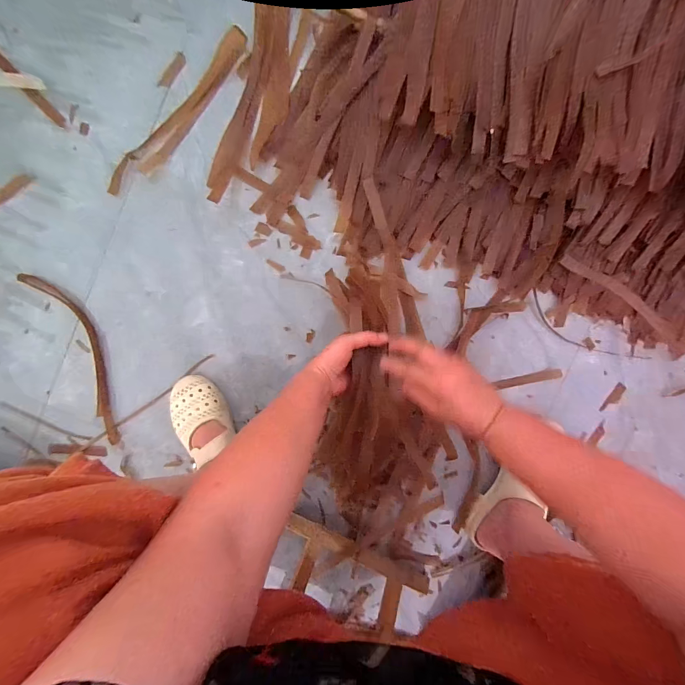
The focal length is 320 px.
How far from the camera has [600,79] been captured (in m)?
0.430

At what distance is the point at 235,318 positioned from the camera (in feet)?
1.766

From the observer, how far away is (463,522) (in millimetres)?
575

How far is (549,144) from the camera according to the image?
42.4 centimetres

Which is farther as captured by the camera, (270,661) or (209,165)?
(209,165)

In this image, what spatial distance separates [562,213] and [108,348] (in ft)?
2.514

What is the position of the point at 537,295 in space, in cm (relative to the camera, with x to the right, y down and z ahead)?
(33.0, -7.9, 54.8)

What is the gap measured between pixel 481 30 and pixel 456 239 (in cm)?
27.5

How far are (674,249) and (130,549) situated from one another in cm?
80.4

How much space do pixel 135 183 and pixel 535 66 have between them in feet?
2.008

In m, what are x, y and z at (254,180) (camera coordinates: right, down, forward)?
(-0.142, -0.263, 0.526)

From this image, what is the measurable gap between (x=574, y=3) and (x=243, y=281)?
588 mm

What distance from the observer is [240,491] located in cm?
27.3

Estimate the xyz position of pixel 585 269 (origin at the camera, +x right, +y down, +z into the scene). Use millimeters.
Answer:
(405, -122, 541)

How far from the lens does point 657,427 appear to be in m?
0.589

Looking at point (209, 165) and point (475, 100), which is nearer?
point (475, 100)

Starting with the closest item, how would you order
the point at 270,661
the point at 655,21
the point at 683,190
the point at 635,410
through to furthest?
the point at 270,661, the point at 655,21, the point at 683,190, the point at 635,410

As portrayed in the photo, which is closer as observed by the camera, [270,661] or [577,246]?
[270,661]

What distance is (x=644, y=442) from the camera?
0.588m

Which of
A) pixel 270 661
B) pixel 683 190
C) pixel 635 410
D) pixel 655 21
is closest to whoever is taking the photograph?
pixel 270 661

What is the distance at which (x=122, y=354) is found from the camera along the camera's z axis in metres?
0.540

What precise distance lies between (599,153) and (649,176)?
94mm

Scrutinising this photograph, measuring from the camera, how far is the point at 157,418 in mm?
554
